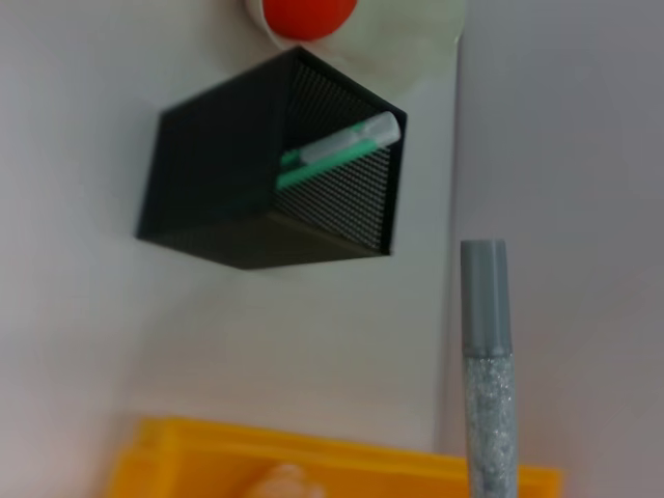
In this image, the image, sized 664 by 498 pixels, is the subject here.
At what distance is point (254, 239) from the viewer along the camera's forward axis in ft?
0.910

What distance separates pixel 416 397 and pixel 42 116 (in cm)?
30.0

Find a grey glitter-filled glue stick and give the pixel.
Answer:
[485, 363]

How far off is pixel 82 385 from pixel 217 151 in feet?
0.405

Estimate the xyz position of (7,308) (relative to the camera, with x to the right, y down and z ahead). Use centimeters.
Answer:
(-14.2, 2.5, 27.2)

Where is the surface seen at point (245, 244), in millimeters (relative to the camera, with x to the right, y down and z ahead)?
(-43, -3, 289)

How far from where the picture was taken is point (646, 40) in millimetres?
413

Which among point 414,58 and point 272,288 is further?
point 414,58

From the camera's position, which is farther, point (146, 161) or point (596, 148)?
point (596, 148)

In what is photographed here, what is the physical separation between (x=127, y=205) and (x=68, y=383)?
3.48 inches

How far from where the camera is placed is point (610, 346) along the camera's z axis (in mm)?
398

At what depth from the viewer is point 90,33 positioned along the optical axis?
31.1cm

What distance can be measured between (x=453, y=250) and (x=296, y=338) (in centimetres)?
17.5

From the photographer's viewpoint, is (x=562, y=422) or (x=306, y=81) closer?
(x=306, y=81)

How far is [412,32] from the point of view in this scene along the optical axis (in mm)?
431

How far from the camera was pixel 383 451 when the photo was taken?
0.258 m

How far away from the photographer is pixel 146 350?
313mm

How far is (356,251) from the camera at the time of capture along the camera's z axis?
274mm
